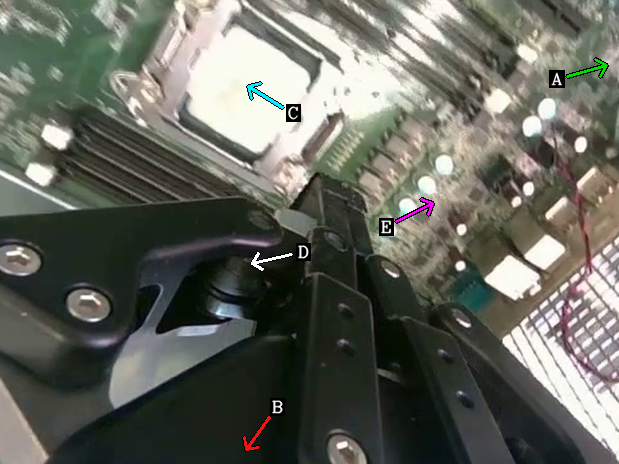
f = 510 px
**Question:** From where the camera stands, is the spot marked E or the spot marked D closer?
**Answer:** The spot marked D

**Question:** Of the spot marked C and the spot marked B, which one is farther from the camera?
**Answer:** The spot marked C

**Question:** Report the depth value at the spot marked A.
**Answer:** 22 cm

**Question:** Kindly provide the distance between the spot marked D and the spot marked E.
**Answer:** 16 cm

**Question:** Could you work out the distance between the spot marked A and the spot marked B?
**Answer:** 23 cm

